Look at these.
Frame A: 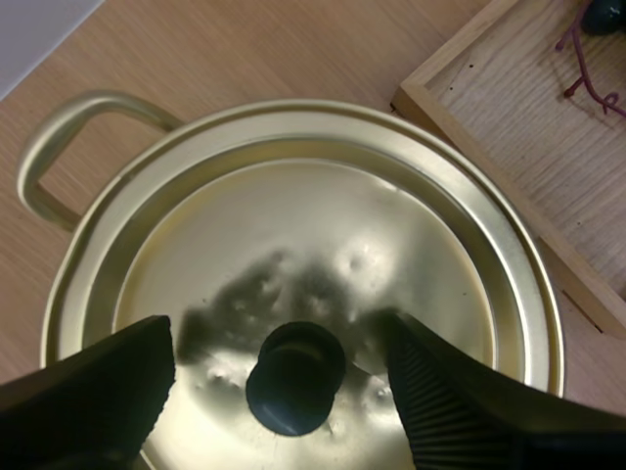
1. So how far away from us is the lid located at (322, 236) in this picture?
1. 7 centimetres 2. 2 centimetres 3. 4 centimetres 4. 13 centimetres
4
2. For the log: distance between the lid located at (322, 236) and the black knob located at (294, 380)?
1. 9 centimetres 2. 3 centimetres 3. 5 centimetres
3
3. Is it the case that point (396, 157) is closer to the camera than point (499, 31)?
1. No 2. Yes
2
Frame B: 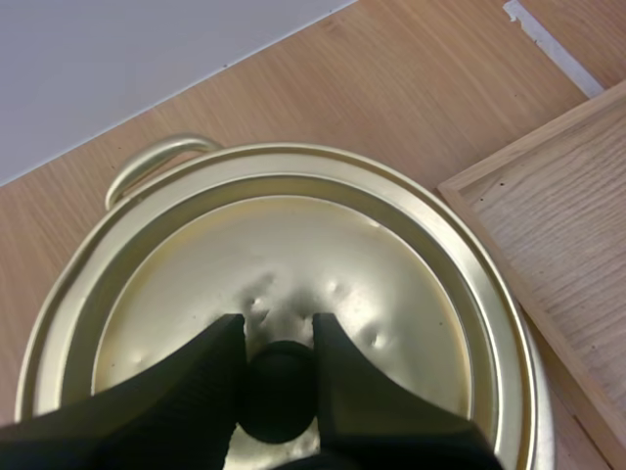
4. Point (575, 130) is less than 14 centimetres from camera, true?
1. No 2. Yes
1
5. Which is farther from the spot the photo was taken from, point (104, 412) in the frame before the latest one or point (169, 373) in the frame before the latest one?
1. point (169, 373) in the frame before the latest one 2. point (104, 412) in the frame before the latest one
1
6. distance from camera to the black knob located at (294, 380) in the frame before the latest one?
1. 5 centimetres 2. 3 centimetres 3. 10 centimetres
3
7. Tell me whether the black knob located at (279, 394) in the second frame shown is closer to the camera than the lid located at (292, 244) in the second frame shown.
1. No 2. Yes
2
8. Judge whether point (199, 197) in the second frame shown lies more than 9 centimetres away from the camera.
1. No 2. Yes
2
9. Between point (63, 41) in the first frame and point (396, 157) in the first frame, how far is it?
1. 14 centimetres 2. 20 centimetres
2
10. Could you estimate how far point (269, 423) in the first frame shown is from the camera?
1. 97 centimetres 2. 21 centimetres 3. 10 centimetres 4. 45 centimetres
3
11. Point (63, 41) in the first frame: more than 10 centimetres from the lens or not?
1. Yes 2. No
1
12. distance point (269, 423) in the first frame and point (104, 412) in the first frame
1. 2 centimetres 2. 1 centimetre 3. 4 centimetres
3
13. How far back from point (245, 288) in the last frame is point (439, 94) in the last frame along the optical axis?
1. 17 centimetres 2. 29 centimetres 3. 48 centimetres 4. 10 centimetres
4
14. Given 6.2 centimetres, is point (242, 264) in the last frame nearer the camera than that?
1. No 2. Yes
1
